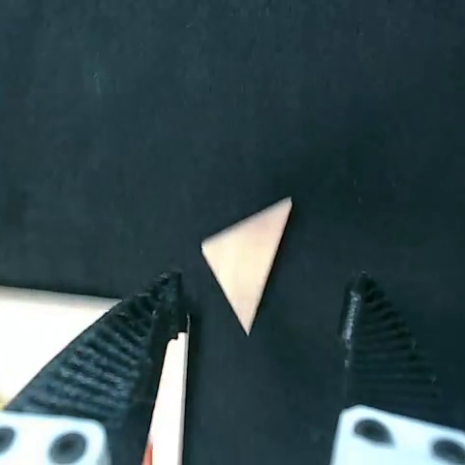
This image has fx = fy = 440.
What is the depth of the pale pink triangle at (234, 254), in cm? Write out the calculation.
True size ≈ 2.7 cm
Endpoints: (201, 243), (271, 267)
Size in the image = √((271 - 201)² + (267 - 243)²) = 74 px
Depth = focal length × true size / size in the image = 440 × 2.7 / 74 = 16.1 cm
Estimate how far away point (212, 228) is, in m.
0.16
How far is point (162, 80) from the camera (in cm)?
15.1
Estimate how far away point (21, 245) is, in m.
0.17
